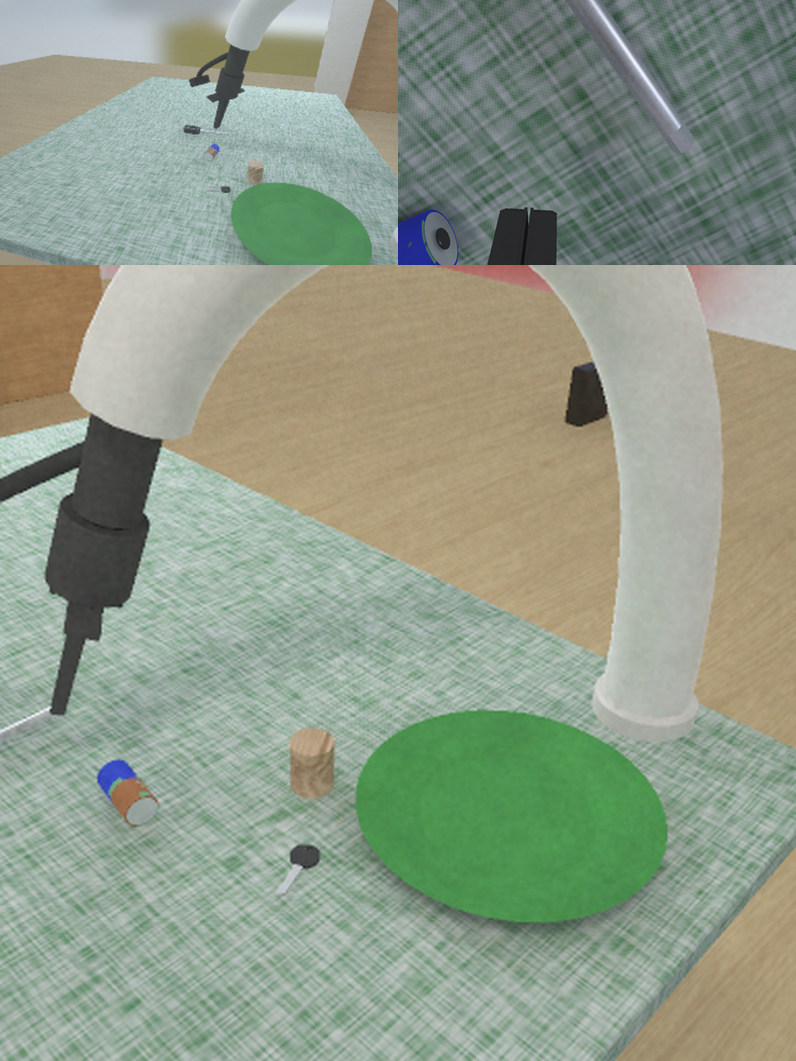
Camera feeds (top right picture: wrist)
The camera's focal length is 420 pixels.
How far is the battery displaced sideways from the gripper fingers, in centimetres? left: 5.2 cm
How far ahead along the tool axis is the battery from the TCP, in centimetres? 1.3 cm
